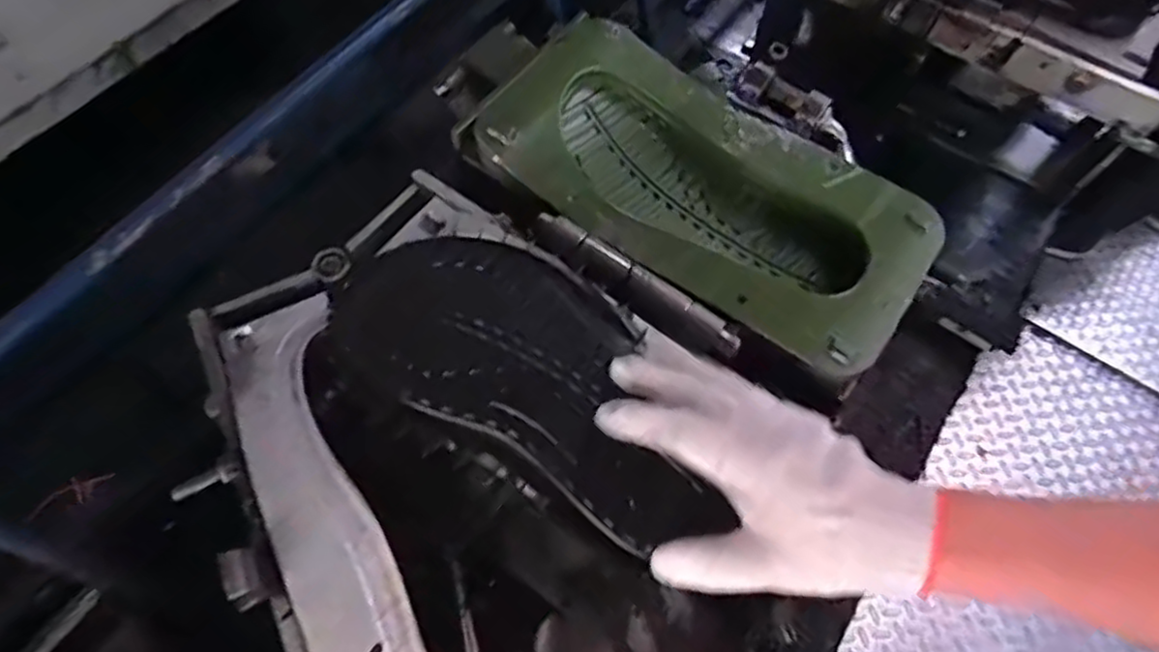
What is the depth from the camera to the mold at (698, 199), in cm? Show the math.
Opposite edges: (519, 71), (906, 309)
True size across the view: about 34.0 cm
Size in pixels = sqrt((906 - 519)^2 + (309 - 71)^2) = 454 px
Focal length: about 690 px
Distance = focal length * true size / size in pixels = 690 * 34.0 / 454 = 51.7 cm
